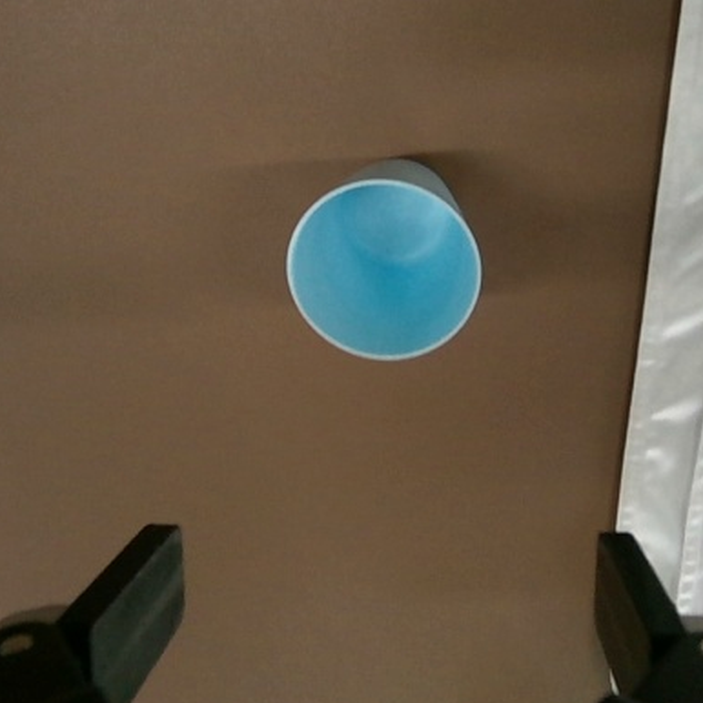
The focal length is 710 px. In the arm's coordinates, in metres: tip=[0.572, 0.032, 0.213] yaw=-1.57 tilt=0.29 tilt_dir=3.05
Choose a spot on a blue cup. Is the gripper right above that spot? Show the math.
Blue cup: at (383, 254)
Where the gripper would land: (422, 285)
Gap right in the picture ≈ -0.021 m
Gap up in the picture ≈ 0.007 m
Picture right, in the arm's axes = (cos(yaw), sin(yaw)) = (cos(-1.57), sin(-1.57)) = (0.001, -1.000)
Picture up, in the arm's axes = (-sin(yaw), cos(yaw)) = (1.000, 0.001)
Move = gap right · picture right + gap up · picture up = -0.021 · (0.001, -1.000) + 0.007 · (1.000, 0.001) = (0.007, 0.021) m
Target = tip + move = (0.572, 0.032) + (0.007, 0.021) = (0.579, 0.053) m
Distance to move = √(0.007² + 0.021²) = 0.022 m
Lined up (within 0.02 m)? 0.022 ≥ 0.02, so no
